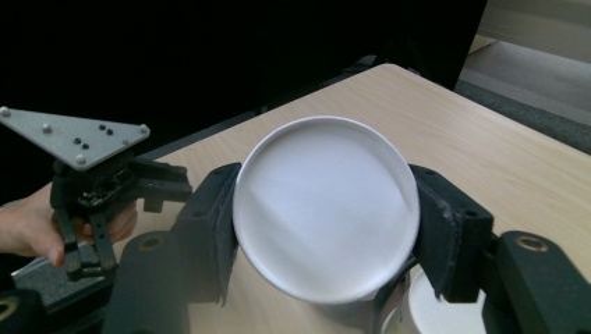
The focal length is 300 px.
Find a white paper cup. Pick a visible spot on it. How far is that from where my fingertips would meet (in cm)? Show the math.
Where the fingertips would meet: pixel (318, 184), depth ≈ 11.2 cm
White paper cup: pixel (326, 195), depth ≈ 8.5 cm
Ahead = object depth - fingertip depth = 8.5 - 11.2 = -2.7 cm
Right of the fingertips ≈ 0.0 cm
Down from the fingertips ≈ 0.2 cm
Straight-line distance = √(ahead² + right² + down²) = √((-2.7)² + 0.0² + 0.2²) = 2.7 cm
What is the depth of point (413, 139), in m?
0.452
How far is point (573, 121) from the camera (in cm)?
138.1
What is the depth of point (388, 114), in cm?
50.1
